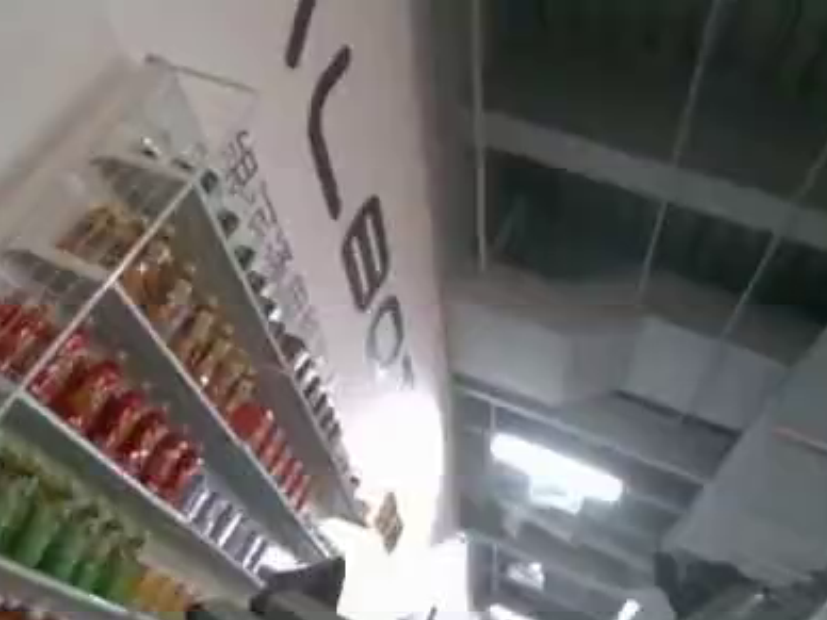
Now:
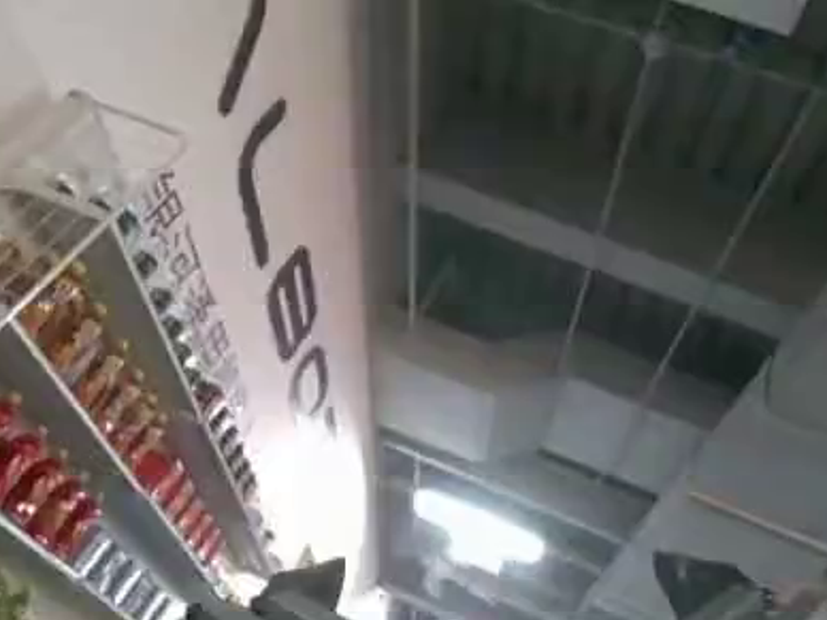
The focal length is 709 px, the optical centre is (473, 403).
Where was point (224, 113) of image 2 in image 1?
[291, 66]
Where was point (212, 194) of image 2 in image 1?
[284, 149]
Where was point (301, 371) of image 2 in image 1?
[377, 321]
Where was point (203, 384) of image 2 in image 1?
[287, 337]
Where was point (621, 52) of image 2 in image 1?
out of view
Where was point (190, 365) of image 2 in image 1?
[274, 319]
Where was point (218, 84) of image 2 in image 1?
[284, 36]
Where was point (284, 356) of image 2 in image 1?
[361, 307]
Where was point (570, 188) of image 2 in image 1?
[642, 117]
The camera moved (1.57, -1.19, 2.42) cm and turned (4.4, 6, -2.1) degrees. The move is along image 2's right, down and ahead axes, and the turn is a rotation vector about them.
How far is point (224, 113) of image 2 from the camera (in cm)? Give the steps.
Match in image 1: (291, 66)
Lens distortion: small
With the camera's turn undone = (291, 66) rotated by (-4.4, -6, 2.1) degrees = (229, 113)
Parallax in x = 229 - 224 = 5 px, too small to triangulate
Depth ~ 247.2 cm
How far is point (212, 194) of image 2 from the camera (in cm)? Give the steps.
Match in image 1: (284, 149)
Lens distortion: small
With the camera's turn undone = (284, 149) rotated by (-4.4, -6, 2.1) degrees = (216, 194)
Parallax in x = 216 - 212 = 4 px, too small to triangulate
Depth ~ 260.0 cm
